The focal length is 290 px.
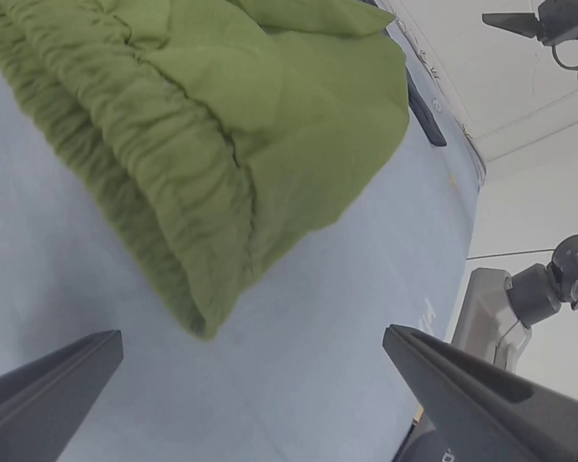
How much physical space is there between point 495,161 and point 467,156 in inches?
6.75

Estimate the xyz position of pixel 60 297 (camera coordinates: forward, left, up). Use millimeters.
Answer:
(80, 77, -25)

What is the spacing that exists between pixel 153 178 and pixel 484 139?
92.7 cm

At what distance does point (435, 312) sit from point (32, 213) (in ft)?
1.08

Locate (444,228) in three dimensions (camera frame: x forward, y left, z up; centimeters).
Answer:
(36.7, -20.8, -0.1)

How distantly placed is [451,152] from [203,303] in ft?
1.98

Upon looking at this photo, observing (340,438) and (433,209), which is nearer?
(340,438)

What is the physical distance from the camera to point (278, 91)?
9.3 cm

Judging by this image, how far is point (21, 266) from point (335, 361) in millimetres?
161

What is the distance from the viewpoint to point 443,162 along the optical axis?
1.524 feet

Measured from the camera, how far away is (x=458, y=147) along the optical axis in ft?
2.00

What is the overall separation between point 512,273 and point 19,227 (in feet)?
1.86

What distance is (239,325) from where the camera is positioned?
12.7 centimetres

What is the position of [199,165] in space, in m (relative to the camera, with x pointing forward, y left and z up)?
(0.072, 0.024, 0.017)

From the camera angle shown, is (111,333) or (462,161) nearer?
(111,333)

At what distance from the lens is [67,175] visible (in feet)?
0.29

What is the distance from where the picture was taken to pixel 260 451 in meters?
0.12

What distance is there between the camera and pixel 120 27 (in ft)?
0.21

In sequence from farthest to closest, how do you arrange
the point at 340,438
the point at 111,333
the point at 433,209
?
the point at 433,209
the point at 340,438
the point at 111,333

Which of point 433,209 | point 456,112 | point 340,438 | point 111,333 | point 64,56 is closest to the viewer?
point 64,56

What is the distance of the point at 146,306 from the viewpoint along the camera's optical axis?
10.1 centimetres

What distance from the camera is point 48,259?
0.08 m

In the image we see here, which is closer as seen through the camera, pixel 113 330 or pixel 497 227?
pixel 113 330
